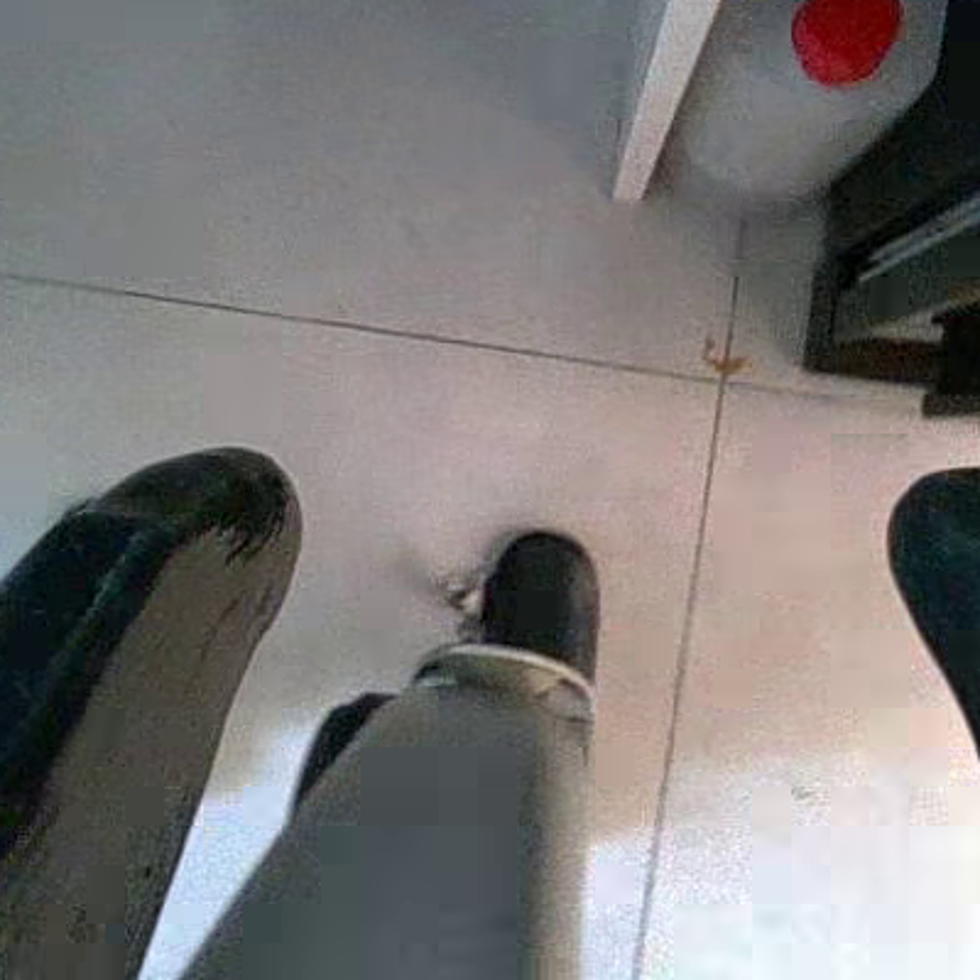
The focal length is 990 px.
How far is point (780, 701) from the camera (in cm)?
63.2
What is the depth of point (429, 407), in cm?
64.1
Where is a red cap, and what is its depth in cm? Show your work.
Position in the image: (844, 25)
Endpoints: (806, 0), (886, 56)
Size in the image = √((886 - 806)² + (56 - 0)²) = 98 px
True size ≈ 4.2 cm
Depth = focal length × true size / size in the image = 990 × 4.2 / 98 = 42.4 cm
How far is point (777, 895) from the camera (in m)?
0.632
